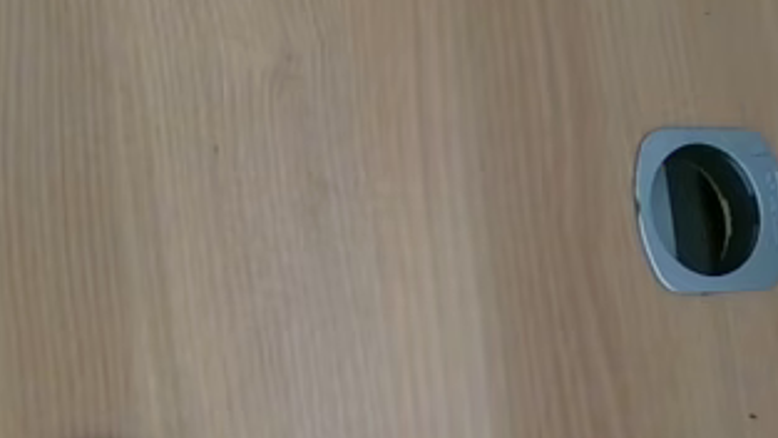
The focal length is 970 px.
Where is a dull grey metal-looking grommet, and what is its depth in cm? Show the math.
Location: (717, 202)
Edges: (718, 128), (718, 292)
Size in the image = 292 - 128 = 164 px
Physical size ≈ 7.1 cm
Distance from the camera = focal length * physical size / size in the image = 970 * 7.1 / 164 = 42.0 cm
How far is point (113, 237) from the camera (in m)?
0.314
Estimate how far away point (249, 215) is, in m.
0.331
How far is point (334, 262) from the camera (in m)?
0.341
